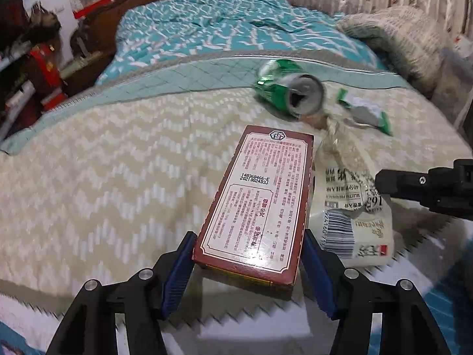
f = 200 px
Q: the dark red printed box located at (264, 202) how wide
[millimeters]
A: Roughly 59 millimeters.
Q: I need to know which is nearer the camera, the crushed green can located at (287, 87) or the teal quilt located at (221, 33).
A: The crushed green can, it seems.
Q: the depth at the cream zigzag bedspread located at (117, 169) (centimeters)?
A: Approximately 16.9 centimeters.
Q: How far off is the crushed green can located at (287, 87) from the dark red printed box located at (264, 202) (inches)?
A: Approximately 5.9 inches.
